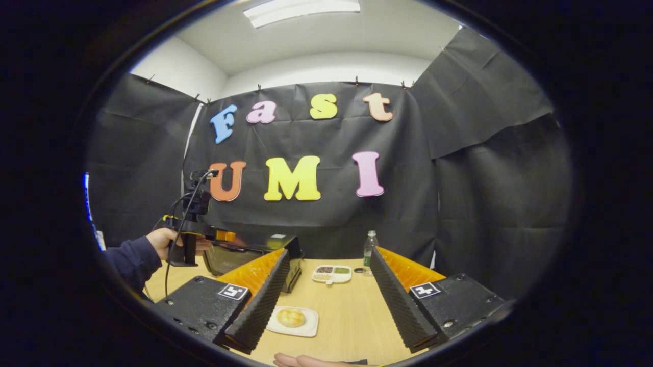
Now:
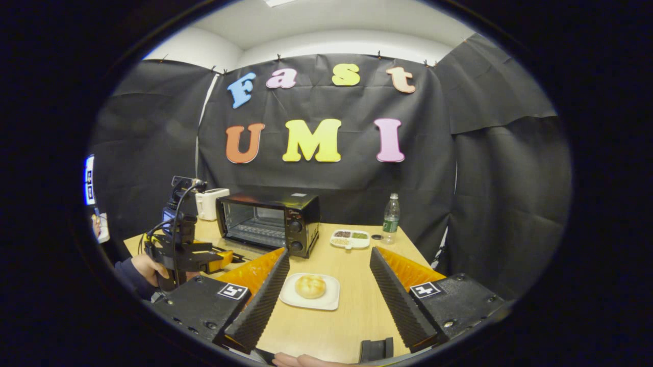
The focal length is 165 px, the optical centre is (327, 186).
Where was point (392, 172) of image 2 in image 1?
[372, 206]
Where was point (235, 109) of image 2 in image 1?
[218, 145]
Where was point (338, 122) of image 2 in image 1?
[317, 159]
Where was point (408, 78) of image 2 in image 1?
[385, 105]
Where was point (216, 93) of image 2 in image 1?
[200, 124]
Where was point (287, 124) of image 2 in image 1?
[268, 162]
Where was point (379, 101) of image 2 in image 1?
[357, 133]
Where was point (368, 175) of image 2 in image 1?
[348, 211]
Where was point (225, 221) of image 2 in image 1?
[210, 260]
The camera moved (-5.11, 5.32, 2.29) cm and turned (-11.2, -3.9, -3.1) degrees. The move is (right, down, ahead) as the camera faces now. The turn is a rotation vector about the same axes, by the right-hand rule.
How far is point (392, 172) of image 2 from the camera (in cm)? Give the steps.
Match in image 1: (372, 206)
Lens distortion: small
With the camera's turn undone = (372, 206) rotated by (11.2, 3.9, 3.1) degrees = (384, 176)
Parallax in x = 384 − 392 = -8 px, too small to triangulate
Depth by eye ≈ 88.6 cm
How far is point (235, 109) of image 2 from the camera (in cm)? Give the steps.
Match in image 1: (218, 145)
Lens distortion: too large to triangulate
Depth by eye ≈ 93.4 cm
